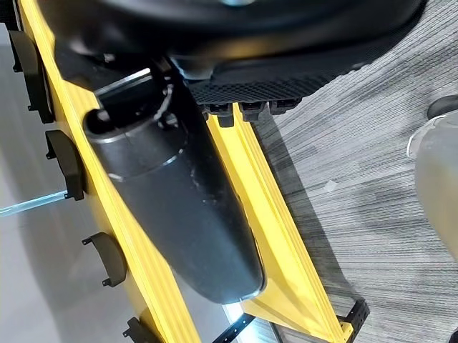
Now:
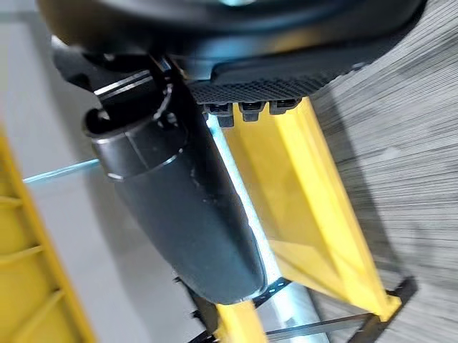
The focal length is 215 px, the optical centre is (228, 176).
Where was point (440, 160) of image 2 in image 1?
[371, 191]
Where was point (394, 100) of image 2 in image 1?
[329, 140]
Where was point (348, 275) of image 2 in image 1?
[305, 305]
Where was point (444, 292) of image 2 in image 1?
[391, 313]
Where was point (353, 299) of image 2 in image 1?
[311, 330]
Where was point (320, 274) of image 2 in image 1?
[280, 306]
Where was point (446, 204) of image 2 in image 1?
[380, 230]
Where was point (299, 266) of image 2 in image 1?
[260, 300]
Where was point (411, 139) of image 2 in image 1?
[345, 174]
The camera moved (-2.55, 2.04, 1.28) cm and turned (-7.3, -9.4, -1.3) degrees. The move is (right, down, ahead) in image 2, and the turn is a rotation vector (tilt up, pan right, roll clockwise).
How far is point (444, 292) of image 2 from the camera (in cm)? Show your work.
Match in image 1: (391, 313)
Lens distortion: too large to triangulate
Depth by eye ≈ 63.5 cm
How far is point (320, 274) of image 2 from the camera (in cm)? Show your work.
Match in image 1: (280, 306)
Lens distortion: small
With the camera's turn undone = (280, 306) rotated by (7.3, 9.4, 1.3) degrees = (312, 278)
Parallax in x = 312 - 320 = -8 px, too small to triangulate
Depth by eye ≈ 74.5 cm
